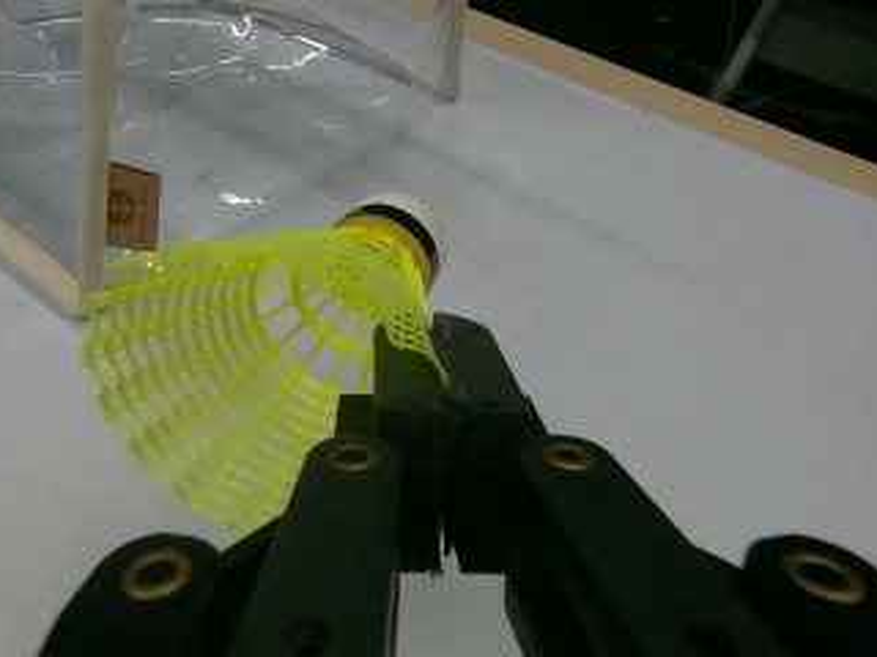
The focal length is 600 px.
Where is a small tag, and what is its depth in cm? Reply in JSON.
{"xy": [132, 184], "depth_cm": 20.6}
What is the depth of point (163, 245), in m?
0.254
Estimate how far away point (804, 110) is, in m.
1.638
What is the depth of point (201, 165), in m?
0.291
